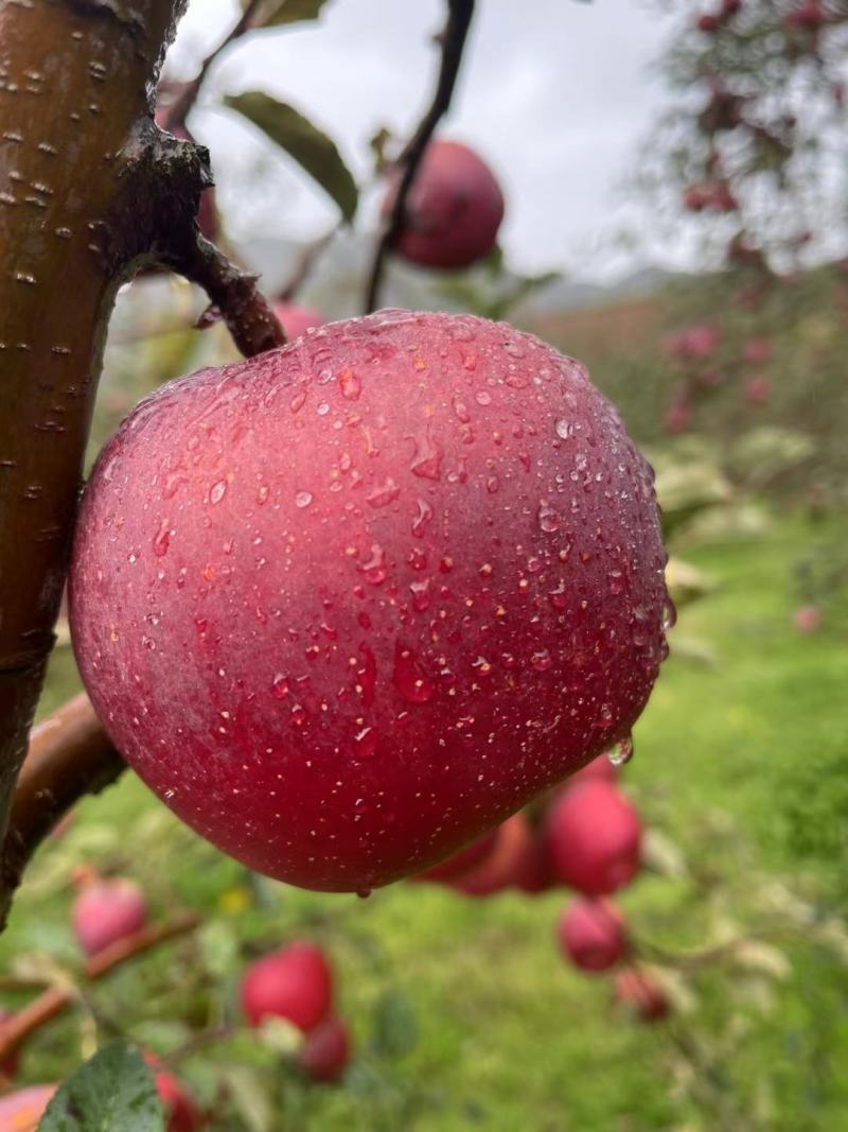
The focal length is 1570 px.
the thin branch at (231, 296) depth value (inches)	9.9
spatial distance the thin branch at (231, 296) to the red apple at (369, 592) (inches)	2.1
estimated depth of the spot at (462, 596) (inches)	9.3
the red apple at (369, 592) camera range (inches)	9.3
camera range to the spot at (440, 392) (inches)	9.5
distance camera to the spot at (155, 163) (inches)	9.1
